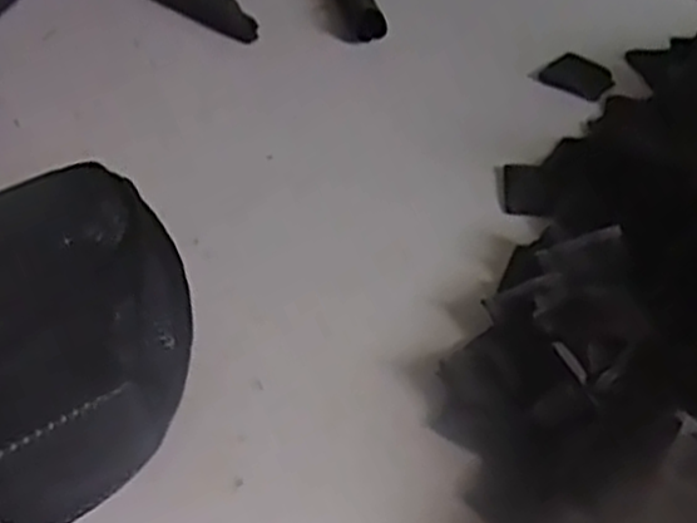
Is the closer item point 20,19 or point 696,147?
point 696,147

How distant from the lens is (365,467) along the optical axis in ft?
1.65

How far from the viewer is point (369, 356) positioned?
55.6cm

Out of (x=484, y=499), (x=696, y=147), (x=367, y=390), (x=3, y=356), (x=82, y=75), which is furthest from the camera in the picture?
(x=82, y=75)

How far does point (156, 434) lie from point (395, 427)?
0.13m

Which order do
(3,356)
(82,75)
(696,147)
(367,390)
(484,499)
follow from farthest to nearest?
(82,75)
(696,147)
(367,390)
(484,499)
(3,356)

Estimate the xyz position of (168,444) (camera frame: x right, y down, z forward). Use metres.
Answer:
(-0.093, 0.095, 0.501)

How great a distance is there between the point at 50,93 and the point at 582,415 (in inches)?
21.04

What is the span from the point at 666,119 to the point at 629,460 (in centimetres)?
31.8

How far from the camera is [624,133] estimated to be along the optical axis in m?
0.70

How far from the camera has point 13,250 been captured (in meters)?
0.47

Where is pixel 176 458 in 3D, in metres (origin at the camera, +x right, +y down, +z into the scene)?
(-0.089, 0.102, 0.498)

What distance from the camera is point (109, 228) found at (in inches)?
19.08

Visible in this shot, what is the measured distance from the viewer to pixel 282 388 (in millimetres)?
546

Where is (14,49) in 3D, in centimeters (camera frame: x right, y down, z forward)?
(-28.2, -17.9, 82.3)

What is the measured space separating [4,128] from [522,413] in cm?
46.8

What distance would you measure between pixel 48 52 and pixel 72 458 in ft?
1.56

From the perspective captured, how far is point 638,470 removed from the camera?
1.470 ft

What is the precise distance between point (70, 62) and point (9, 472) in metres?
0.48

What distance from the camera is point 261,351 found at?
0.56 meters

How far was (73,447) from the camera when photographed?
1.494 ft

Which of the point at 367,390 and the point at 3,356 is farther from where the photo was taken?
the point at 367,390
